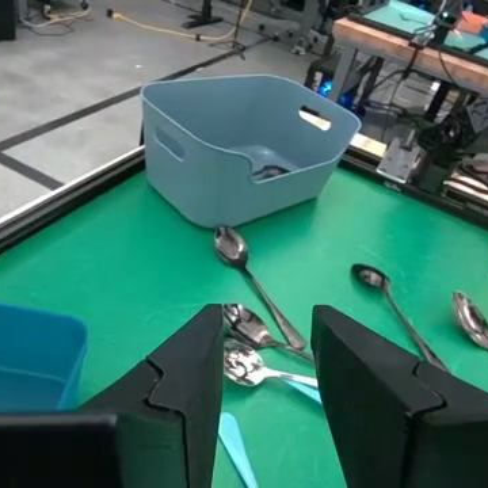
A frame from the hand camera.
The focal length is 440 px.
### Is the grey-blue bin at column 225, row 128 too broad to fit between fingers with a 0.1 metres opening? True or false?
true

### in the photo, does the grey-blue bin at column 225, row 128 have to go down or up to get to the handle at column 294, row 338?
down

### Is the handle at a smaller or larger distance from the camera than the grey-blue bin at column 225, row 128? Say closer or farther.
closer

